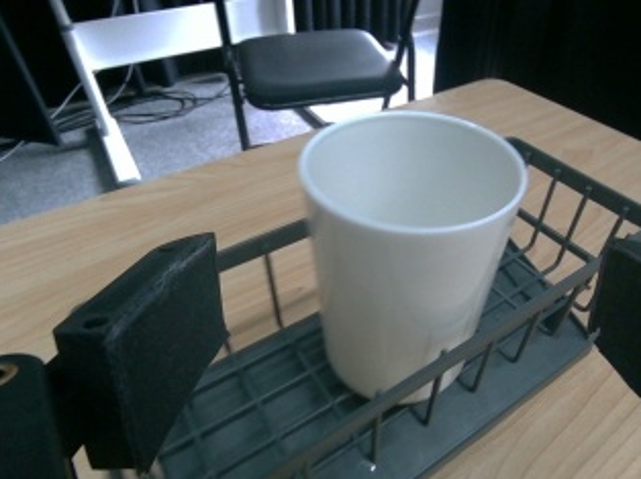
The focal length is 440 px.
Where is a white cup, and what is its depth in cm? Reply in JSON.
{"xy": [413, 245], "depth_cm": 12.1}
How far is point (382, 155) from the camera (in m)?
0.18
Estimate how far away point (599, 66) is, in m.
1.27
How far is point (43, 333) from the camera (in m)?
0.27
